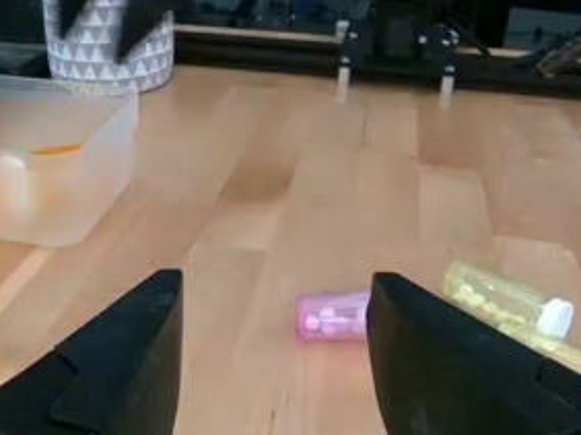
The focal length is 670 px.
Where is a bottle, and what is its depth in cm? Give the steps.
Position in the image: (493, 297)
Edge pixels: (443, 280), (569, 327)
Apparent size = √((569 - 443)² + (327 - 280)²) = 134 px
True size ≈ 6.8 cm
Depth = focal length · true size / apparent size = 670 · 6.8 / 134 = 34.0 cm
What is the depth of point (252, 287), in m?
0.384
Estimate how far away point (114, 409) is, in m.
0.065
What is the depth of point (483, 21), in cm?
112.6
